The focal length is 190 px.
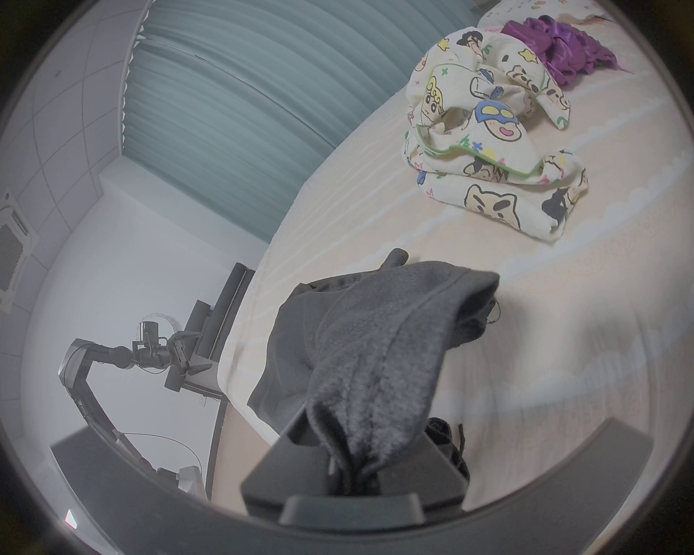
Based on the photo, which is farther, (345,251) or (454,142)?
(345,251)

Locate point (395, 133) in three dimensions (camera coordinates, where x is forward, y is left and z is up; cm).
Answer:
(37.5, -11.8, 34.9)

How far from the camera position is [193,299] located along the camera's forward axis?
6.088ft

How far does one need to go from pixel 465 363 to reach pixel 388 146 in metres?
0.440

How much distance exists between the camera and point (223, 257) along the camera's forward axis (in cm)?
209.2

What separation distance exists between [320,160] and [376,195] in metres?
1.532

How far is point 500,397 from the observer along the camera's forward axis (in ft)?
0.227

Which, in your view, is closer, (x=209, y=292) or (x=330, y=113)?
(x=330, y=113)

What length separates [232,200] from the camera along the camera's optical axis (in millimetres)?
1938

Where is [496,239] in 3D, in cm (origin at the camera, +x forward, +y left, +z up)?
(11.1, -10.8, 2.8)

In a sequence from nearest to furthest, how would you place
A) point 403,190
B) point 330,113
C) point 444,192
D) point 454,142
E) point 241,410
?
point 454,142
point 444,192
point 403,190
point 241,410
point 330,113

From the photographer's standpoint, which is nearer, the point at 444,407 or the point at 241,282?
the point at 444,407

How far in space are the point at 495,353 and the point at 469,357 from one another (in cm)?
1.5

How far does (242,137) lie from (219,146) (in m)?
0.295

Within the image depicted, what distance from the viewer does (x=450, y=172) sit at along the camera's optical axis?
0.132 metres

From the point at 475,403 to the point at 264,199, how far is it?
7.547ft

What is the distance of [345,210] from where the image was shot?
36.1 cm

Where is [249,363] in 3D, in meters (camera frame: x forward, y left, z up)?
(0.384, 0.227, -0.198)

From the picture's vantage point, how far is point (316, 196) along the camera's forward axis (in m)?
0.675

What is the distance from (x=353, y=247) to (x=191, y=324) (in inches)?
86.71

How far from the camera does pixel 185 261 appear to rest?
1.905 meters

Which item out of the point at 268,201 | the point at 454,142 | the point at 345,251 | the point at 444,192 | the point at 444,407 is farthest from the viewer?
the point at 268,201

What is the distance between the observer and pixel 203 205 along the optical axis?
199.5 cm
